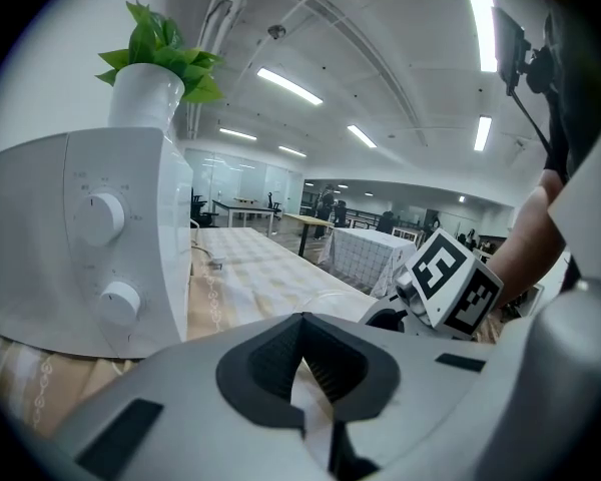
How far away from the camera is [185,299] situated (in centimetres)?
20.4

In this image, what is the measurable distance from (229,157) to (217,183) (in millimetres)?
1006

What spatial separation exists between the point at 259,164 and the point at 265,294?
5841mm

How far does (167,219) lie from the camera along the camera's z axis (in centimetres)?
13.4

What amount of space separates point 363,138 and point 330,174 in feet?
6.807

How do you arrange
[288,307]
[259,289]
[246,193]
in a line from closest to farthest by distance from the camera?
[288,307] < [259,289] < [246,193]

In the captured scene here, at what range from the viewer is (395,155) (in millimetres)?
3712

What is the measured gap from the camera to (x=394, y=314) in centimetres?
16.3

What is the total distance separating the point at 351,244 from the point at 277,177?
5.035 m

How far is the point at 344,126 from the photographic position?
3.800 metres

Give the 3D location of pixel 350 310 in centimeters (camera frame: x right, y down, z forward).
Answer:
(10.9, 15.3, 30.8)

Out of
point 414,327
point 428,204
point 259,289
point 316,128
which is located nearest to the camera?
point 414,327

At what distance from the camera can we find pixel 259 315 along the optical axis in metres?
0.258

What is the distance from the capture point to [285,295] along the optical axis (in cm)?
33.3

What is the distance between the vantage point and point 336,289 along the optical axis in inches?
15.41

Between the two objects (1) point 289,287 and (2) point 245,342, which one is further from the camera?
(1) point 289,287

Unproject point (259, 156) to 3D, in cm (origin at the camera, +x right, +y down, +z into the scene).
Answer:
(-149.7, -310.7, 507.6)

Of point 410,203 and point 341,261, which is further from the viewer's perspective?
point 410,203

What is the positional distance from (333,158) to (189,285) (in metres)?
5.777

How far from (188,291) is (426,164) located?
521.2 cm

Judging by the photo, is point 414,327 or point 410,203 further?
point 410,203

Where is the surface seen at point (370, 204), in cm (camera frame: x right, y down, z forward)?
(233.6, -119.3, 475.3)

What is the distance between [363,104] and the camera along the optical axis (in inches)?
104.21
